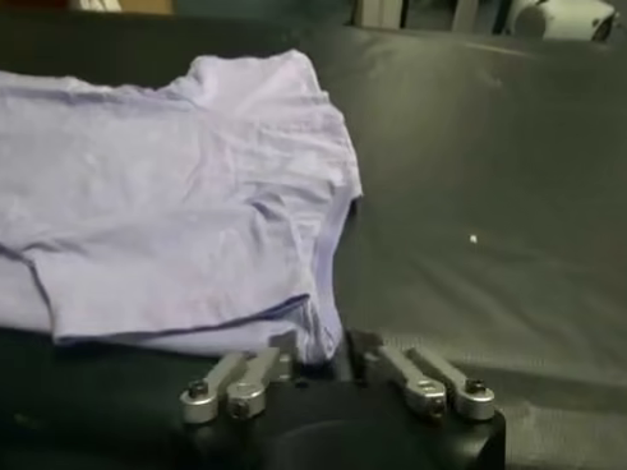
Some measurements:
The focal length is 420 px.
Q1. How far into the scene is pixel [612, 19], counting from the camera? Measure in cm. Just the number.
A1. 241.4

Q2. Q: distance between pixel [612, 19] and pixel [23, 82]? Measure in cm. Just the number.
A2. 299.4

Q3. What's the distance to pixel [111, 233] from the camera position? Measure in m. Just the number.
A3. 0.291

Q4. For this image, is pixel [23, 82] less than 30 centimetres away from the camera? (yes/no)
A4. no

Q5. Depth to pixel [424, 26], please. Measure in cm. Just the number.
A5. 273.3

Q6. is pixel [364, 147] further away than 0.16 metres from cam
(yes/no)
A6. yes

